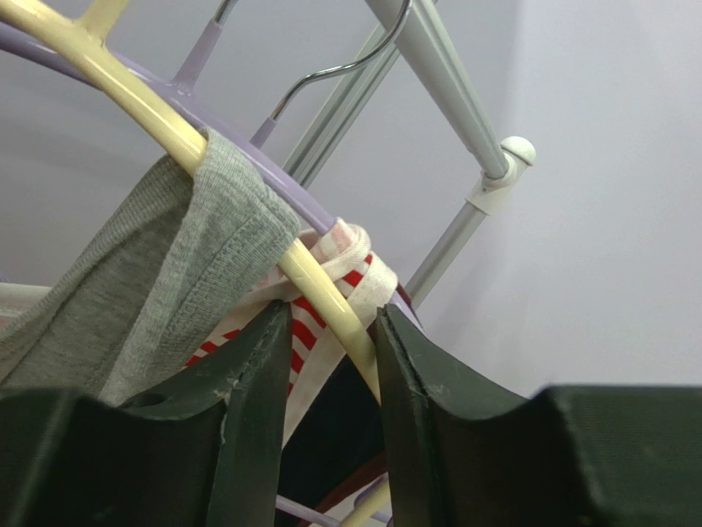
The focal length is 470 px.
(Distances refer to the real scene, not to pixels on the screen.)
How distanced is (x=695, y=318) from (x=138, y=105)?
1.637 ft

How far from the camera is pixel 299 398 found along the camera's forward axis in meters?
0.159

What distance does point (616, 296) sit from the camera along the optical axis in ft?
1.527

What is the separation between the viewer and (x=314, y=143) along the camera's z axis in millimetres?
609

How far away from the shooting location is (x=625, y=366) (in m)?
0.455

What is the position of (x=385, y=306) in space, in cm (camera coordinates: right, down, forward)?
(1.0, 1.3, 14.3)

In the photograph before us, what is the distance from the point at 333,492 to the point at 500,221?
377 mm

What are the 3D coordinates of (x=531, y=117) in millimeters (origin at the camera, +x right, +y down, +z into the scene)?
(196, -159, 518)

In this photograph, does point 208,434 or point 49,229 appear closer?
point 208,434

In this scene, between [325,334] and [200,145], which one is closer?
[200,145]

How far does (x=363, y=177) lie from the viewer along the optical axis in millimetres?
598

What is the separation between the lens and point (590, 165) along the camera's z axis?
48.9 centimetres

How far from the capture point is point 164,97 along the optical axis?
12.2cm

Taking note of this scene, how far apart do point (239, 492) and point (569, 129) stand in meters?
0.520

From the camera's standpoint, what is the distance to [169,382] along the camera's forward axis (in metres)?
0.087

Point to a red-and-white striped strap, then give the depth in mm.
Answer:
(352, 255), 146 mm

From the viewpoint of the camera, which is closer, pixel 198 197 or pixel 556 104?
pixel 198 197

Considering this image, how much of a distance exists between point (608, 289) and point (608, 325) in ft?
0.115
